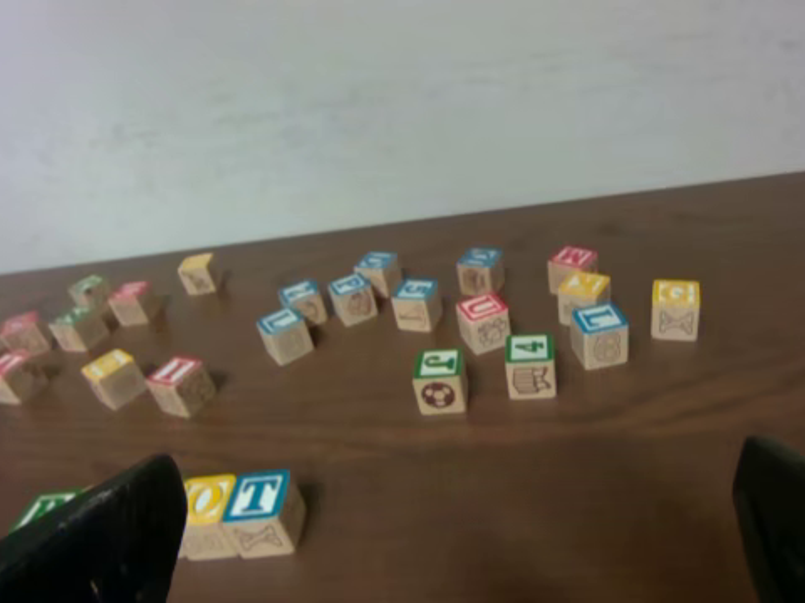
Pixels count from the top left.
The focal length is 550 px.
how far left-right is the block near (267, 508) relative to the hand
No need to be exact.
9 cm left.
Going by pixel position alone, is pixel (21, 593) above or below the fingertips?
Pixel (21, 593) appears below the fingertips in the photo.
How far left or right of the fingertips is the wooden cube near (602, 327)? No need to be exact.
Around 10 cm right.
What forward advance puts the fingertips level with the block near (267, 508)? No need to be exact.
13 cm in the pointing direction.
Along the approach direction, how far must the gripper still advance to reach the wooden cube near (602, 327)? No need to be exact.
24 cm from the fingertips.
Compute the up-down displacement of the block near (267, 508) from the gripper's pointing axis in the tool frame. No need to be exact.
Offset is 13 cm down.
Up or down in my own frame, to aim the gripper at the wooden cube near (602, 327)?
Shift down.
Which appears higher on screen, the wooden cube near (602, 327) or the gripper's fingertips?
The wooden cube near (602, 327) is higher in the frame.
